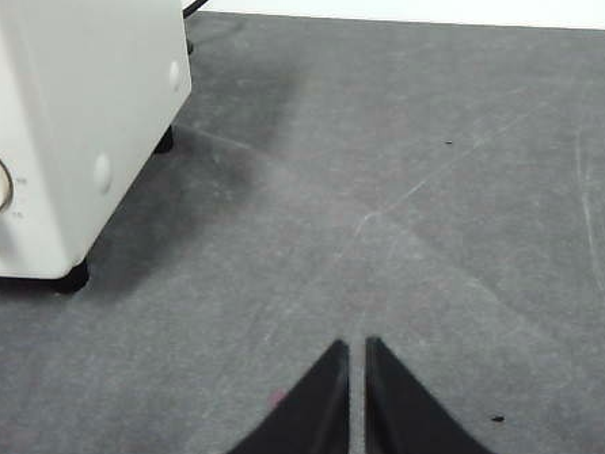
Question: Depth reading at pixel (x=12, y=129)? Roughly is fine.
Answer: 9 inches

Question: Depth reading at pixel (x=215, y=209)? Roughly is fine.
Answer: 14 inches

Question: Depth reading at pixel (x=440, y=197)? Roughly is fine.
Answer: 15 inches

